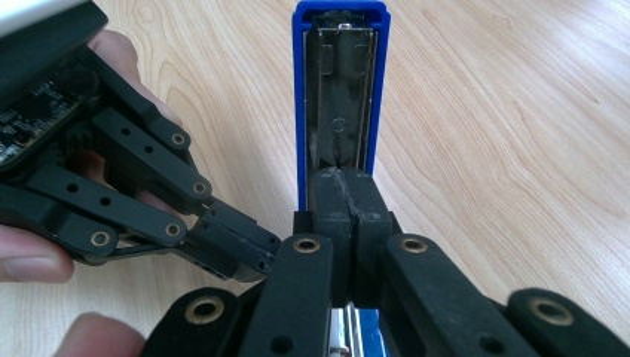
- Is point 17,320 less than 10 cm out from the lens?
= No
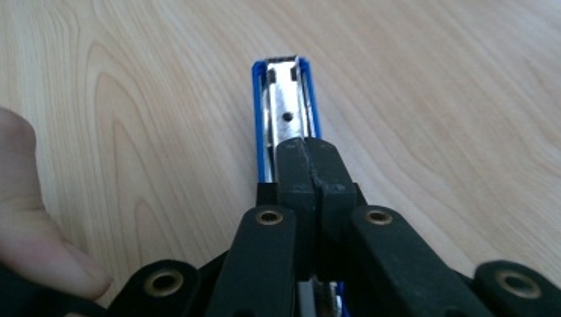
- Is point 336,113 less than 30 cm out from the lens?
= Yes
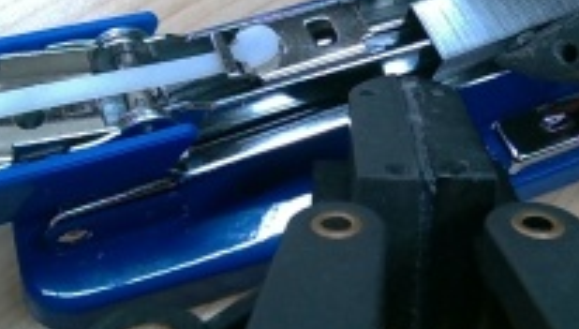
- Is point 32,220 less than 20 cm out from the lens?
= Yes
